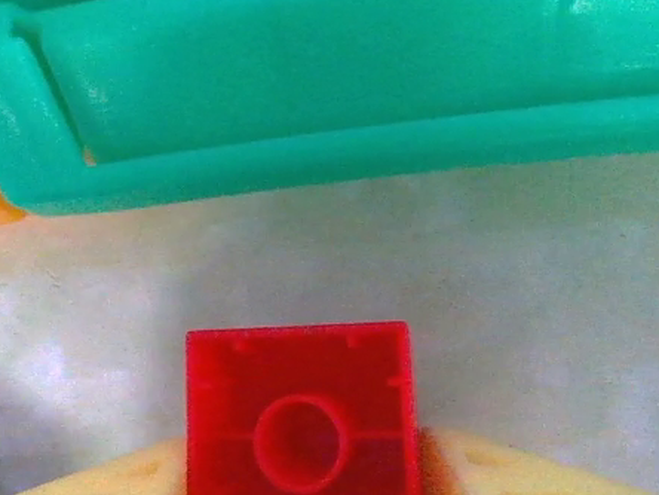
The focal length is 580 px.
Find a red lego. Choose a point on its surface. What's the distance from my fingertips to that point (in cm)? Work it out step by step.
Where the fingertips would meet: pixel (313, 461), depth ~ 9.3 cm
Red lego: pixel (303, 474), depth ~ 7.6 cm
Forward = object depth - fingertip depth = 7.6 - 9.3 = -1.7 cm
Right of the fingertips ~ -0.2 cm
Down from the fingertips ~ -0.5 cm
Distance = sqrt(forward**2 + right**2 + down**2) = sqrt((-1.7)**2 + (-0.2)**2 + (-0.5)**2) = 1.8 cm
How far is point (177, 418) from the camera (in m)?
0.106
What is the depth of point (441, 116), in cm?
7.1
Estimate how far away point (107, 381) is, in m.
0.110
